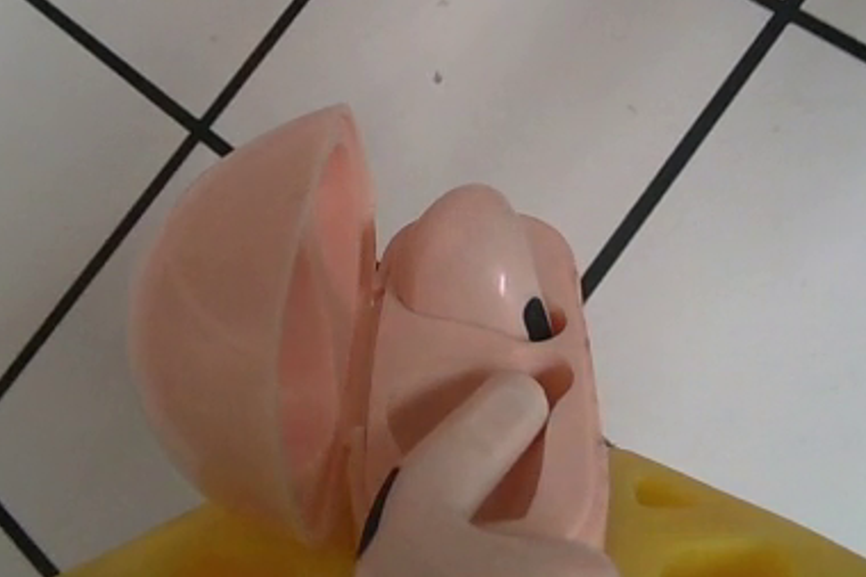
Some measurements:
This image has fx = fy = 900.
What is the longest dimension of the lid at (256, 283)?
Looks like 3.3 centimetres.
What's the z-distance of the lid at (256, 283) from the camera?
6.9 centimetres.
